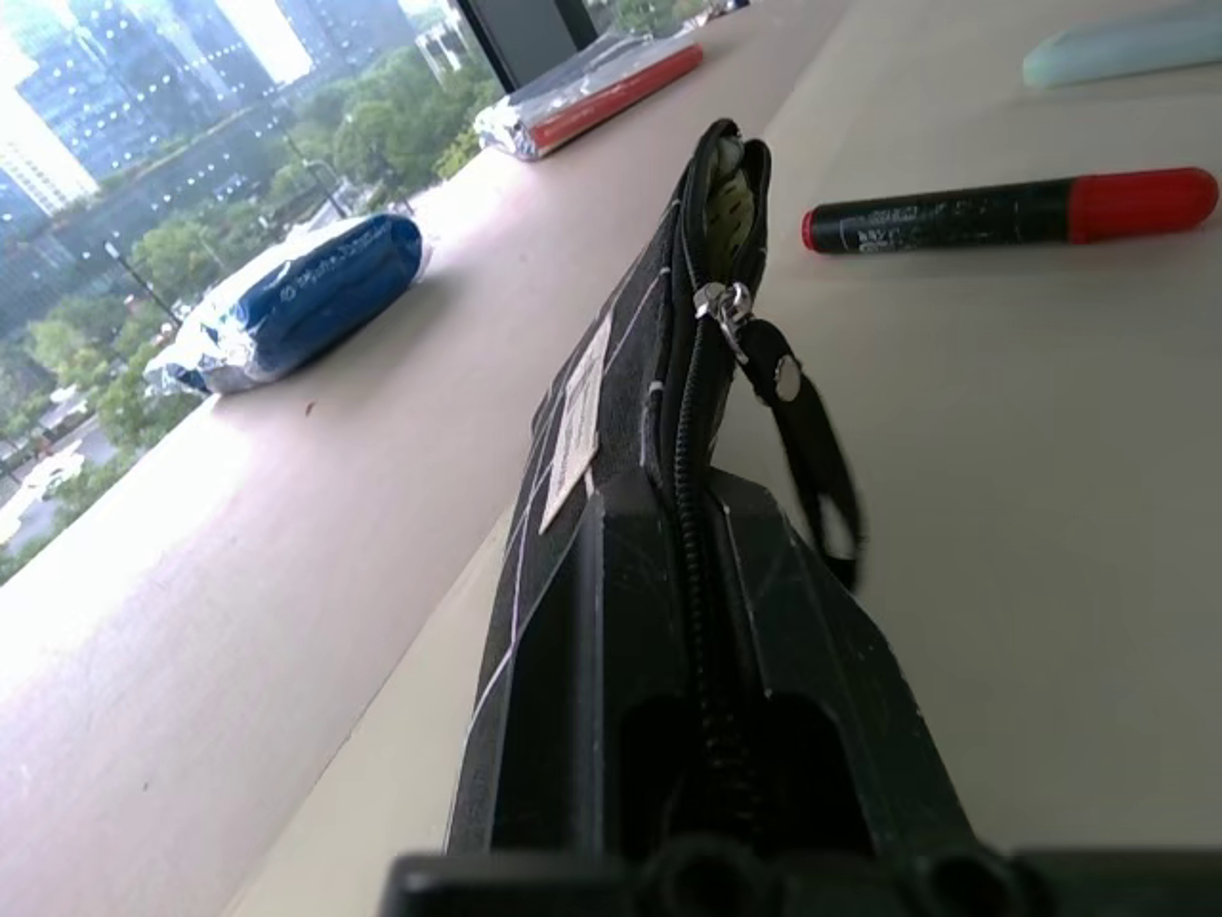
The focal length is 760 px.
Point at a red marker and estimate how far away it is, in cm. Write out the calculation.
Pixel: (1009, 209)
Edges: (1007, 183), (1014, 246)
Size in pixels = sqrt((1014 - 1007)^2 + (246 - 183)^2) = 63 px
Actual size: about 1.9 cm
Depth = focal length * actual size / size in pixels = 760 * 1.9 / 63 = 22.9 cm
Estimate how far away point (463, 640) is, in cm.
21.2
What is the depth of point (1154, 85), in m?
0.26
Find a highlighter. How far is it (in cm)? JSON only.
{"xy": [1125, 44], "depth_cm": 27.0}
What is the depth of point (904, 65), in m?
0.38
